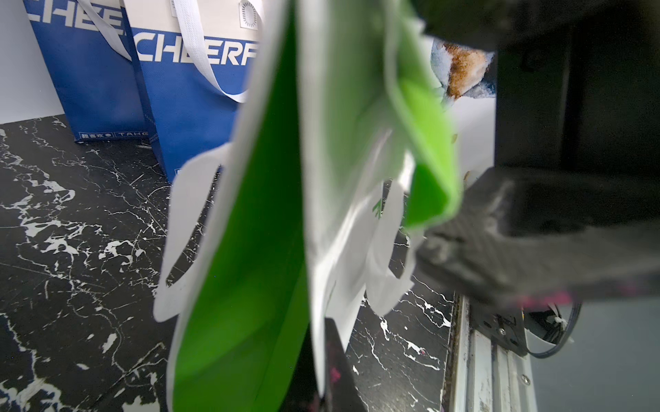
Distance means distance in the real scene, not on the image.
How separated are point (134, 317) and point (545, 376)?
48.3 centimetres

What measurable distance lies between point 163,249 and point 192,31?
241 millimetres

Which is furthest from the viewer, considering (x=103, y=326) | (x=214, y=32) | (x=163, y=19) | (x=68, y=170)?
(x=68, y=170)

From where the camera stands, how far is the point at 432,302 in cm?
32.8

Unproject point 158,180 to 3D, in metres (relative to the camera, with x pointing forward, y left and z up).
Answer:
(0.353, 0.252, 0.029)

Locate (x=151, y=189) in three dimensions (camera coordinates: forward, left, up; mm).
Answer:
(337, 250, 15)

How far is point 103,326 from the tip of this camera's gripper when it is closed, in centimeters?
24.2

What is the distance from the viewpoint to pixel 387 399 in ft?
0.758

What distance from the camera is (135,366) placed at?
200 millimetres

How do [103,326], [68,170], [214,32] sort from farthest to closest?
[68,170]
[214,32]
[103,326]

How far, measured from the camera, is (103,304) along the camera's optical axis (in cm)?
22.5

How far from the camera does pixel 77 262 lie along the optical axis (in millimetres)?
244

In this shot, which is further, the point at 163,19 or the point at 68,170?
the point at 68,170

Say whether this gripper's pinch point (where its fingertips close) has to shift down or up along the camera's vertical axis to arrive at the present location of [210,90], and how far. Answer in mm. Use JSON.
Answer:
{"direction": "up", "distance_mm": 191}

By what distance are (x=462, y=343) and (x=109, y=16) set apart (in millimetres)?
622

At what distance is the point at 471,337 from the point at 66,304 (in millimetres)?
455

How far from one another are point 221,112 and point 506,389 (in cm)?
49.3

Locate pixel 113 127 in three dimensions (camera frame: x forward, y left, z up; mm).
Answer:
(366, 332, 110)

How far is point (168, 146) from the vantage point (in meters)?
0.312

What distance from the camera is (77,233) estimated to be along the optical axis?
26.5cm

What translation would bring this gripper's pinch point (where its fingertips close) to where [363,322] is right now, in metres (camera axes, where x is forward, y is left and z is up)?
(0.186, -0.050, -0.089)

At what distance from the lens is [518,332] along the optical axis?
1.051 ft

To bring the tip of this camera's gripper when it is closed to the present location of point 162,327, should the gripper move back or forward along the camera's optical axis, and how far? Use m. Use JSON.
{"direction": "forward", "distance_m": 0.129}

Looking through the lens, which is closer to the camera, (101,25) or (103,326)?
(103,326)

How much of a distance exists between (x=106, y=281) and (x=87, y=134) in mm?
251

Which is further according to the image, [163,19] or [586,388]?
[586,388]

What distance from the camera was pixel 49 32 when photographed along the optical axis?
0.286 m
